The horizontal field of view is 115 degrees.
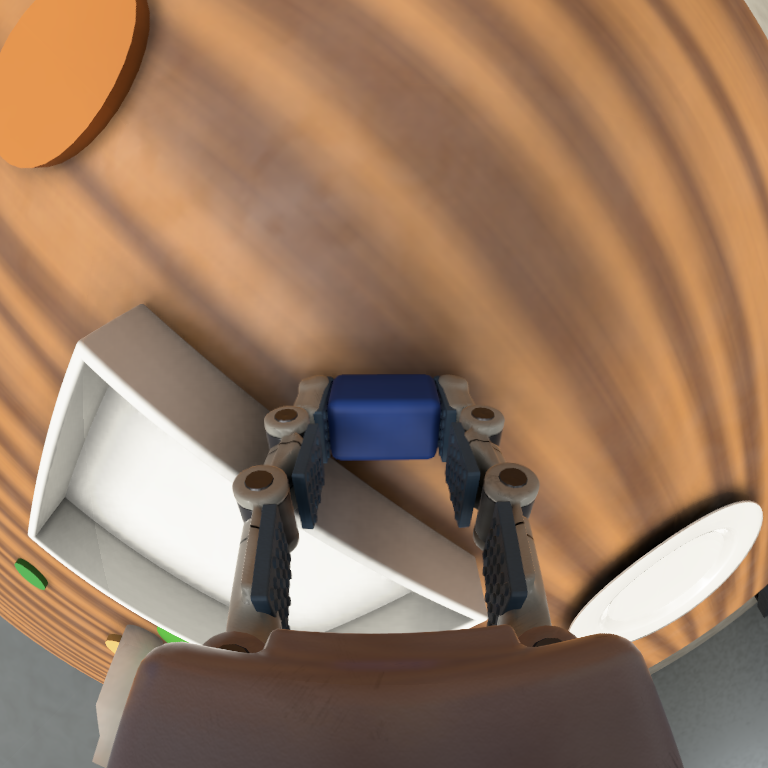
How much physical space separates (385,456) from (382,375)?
31mm

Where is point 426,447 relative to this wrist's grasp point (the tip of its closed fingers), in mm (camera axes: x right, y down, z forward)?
(15, 8, -3)

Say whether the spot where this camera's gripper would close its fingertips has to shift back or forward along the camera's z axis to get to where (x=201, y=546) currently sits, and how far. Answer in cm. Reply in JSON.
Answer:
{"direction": "forward", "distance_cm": 5.9}

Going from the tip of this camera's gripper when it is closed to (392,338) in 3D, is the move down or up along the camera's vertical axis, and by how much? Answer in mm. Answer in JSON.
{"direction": "up", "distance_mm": 32}

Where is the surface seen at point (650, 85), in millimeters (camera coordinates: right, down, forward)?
(108, -122, 95)

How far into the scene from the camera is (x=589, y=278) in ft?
0.443

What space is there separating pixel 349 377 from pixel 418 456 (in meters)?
0.039

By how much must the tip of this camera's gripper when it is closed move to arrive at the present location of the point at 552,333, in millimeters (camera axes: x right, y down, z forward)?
(69, -35, 7)

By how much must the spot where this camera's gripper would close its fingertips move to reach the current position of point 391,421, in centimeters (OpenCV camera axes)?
(0.2, -0.2, -0.8)

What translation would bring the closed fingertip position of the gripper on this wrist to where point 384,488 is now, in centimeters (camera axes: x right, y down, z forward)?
(0.0, 3.6, 4.2)

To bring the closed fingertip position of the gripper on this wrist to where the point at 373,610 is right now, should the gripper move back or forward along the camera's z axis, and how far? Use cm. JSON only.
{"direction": "forward", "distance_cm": 8.9}

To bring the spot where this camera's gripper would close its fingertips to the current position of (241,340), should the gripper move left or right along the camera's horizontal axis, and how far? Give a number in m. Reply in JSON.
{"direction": "left", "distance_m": 0.057}

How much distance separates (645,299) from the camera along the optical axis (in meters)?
0.138

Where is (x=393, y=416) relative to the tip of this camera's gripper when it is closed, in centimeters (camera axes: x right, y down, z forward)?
(0.3, -0.4, -0.9)

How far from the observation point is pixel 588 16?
8.4cm

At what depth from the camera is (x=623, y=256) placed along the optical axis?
130mm

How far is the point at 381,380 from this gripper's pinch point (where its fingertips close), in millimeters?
17

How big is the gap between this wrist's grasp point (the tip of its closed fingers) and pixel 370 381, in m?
0.017

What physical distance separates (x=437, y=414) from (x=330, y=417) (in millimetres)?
37

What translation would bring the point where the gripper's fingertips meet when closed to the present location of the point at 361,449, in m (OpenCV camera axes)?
(-0.008, 0.009, -0.003)
